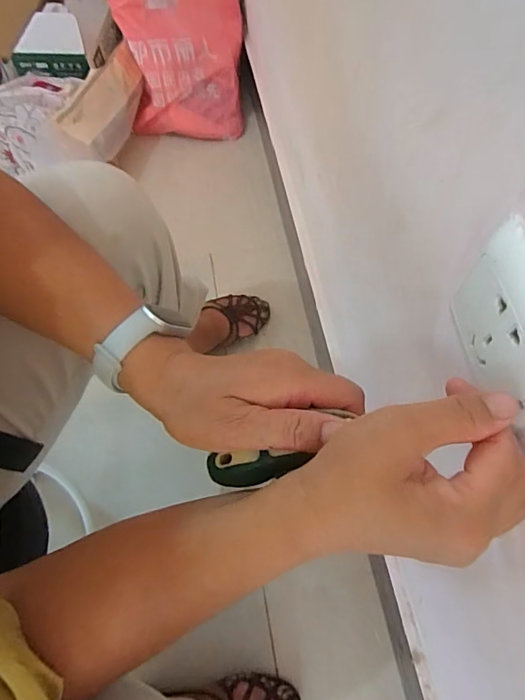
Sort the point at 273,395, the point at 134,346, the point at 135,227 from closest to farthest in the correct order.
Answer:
the point at 273,395 → the point at 134,346 → the point at 135,227

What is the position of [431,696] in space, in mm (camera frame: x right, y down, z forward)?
(177, 362, 463)

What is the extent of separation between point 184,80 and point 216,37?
0.155m

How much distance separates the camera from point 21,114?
2.745ft

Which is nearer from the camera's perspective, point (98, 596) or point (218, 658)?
point (98, 596)

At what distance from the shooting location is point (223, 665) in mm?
563

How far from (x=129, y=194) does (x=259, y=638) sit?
548 millimetres

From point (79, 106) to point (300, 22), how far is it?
0.498 m

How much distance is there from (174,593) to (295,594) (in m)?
0.443

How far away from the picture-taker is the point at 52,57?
910 millimetres

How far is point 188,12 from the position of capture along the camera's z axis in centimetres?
91.6

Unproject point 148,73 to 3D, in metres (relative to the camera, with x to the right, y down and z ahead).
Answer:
(-0.219, -0.537, 0.898)

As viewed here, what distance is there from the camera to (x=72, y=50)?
0.902m

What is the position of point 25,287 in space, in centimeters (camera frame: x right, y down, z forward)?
(-14.1, -3.7, 27.9)

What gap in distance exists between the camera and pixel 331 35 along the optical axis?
3.190 ft

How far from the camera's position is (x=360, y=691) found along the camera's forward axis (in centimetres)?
57.8

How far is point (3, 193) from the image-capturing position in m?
0.282

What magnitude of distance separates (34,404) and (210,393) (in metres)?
0.248

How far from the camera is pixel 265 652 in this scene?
57.3cm

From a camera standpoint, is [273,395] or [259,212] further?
[259,212]

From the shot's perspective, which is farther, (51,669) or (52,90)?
(52,90)

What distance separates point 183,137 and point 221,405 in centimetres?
93.3

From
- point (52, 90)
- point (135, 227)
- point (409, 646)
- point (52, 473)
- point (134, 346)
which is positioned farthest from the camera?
point (52, 90)
